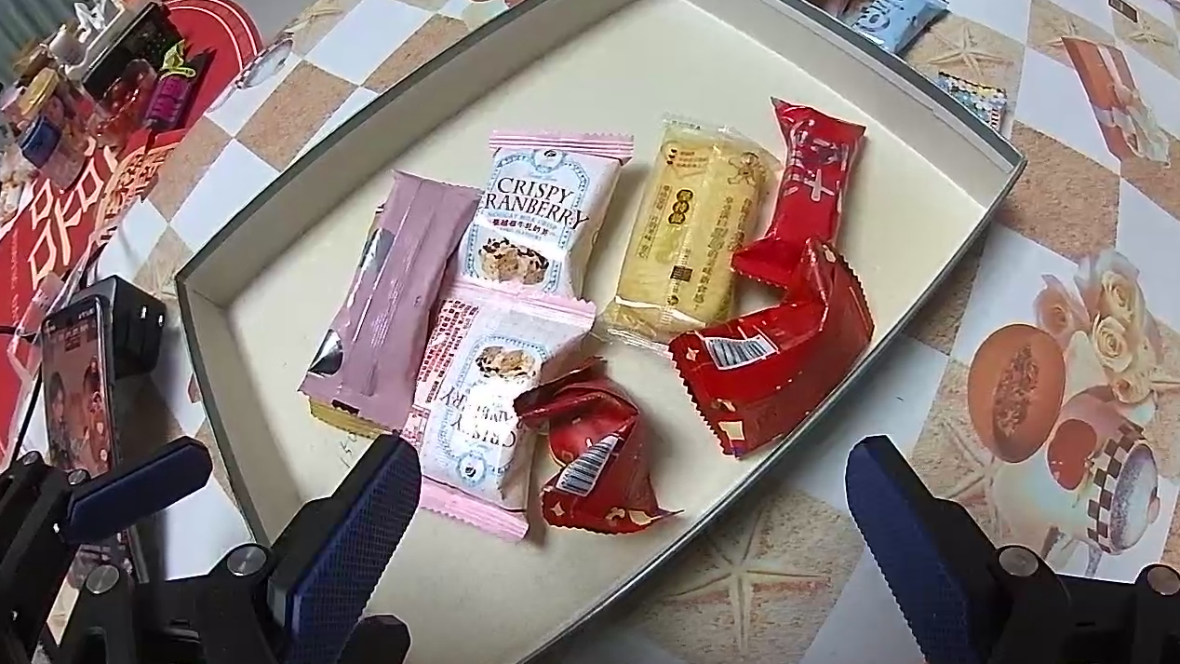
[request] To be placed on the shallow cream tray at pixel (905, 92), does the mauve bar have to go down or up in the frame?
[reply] Up.
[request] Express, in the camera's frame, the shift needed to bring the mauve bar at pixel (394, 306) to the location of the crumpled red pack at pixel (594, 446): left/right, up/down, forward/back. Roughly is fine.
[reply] Right: 7 cm, down: 3 cm, back: 3 cm.
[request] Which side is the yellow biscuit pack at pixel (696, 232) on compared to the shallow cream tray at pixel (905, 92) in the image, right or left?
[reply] Left.
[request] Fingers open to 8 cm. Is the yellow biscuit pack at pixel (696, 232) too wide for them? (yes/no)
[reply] No.
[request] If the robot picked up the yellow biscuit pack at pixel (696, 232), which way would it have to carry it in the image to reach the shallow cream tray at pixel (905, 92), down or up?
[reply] Up.
